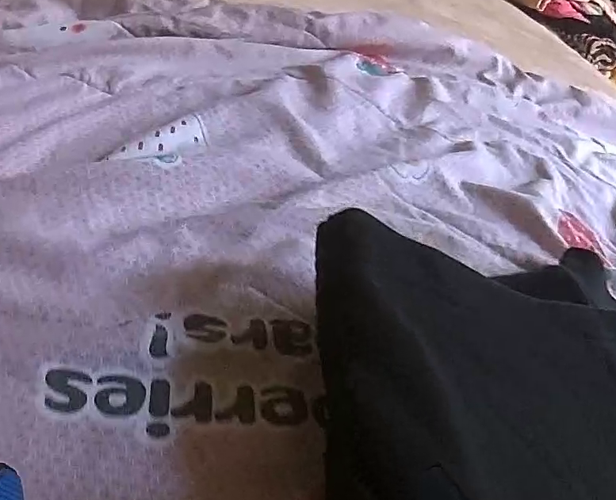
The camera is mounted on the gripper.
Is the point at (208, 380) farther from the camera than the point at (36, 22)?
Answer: no
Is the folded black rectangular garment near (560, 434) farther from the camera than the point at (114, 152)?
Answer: no
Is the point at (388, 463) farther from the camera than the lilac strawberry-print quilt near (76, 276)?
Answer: no
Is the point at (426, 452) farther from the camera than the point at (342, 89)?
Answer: no
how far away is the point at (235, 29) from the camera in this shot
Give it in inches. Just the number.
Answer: 15.8
